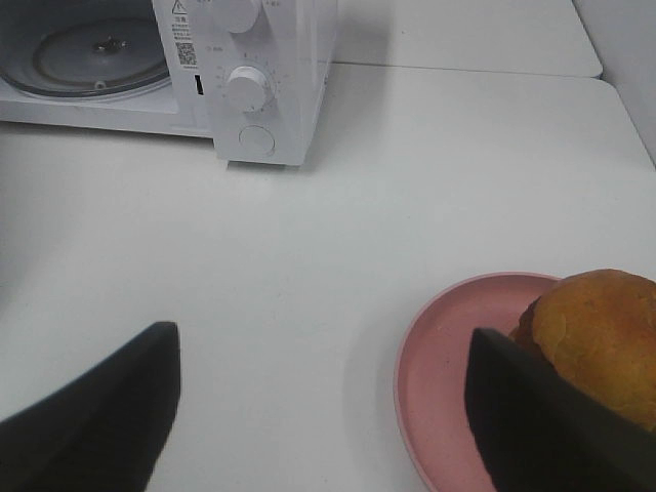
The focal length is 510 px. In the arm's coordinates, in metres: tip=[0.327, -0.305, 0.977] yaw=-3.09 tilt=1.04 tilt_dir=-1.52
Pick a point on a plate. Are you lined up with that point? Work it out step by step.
Plate: pixel (440, 391)
Where the gripper would land if it went straight down: below the picture
Gap right in the picture ≈ 0.077 m
Gap up in the picture ≈ 0.090 m
Picture right, in the arm's axes = (cos(yaw), sin(yaw)) = (cos(-3.09), sin(-3.09)) = (-0.999, -0.052)
Picture up, in the arm's axes = (-sin(yaw), cos(yaw)) = (0.052, -0.999)
Move = gap right · picture right + gap up · picture up = 0.077 · (-0.999, -0.052) + 0.090 · (0.052, -0.999) = (-0.072, -0.094) m
New position = tip + move = (0.327, -0.305) + (-0.072, -0.094) = (0.255, -0.399) m
Distance to move = √((-0.072)² + (-0.094)²) = 0.118 m
Lined up (within 0.02 m)? 0.118 ≥ 0.02, so no
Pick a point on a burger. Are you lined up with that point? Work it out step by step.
Burger: pixel (601, 342)
Where the gripper would land if it went straight down: below the picture
Gap right in the picture ≈ 0.133 m
Gap up in the picture ≈ 0.071 m
Picture right, in the arm's axes = (cos(yaw), sin(yaw)) = (cos(-3.09), sin(-3.09)) = (-0.999, -0.052)
Picture up, in the arm's axes = (-sin(yaw), cos(yaw)) = (0.052, -0.999)
Move = gap right · picture right + gap up · picture up = 0.133 · (-0.999, -0.052) + 0.071 · (0.052, -0.999) = (-0.129, -0.078) m
New position = tip + move = (0.327, -0.305) + (-0.129, -0.078) = (0.198, -0.383) m
Distance to move = √((-0.129)² + (-0.078)²) = 0.151 m
Lined up (within 0.02 m)? 0.151 ≥ 0.02, so no
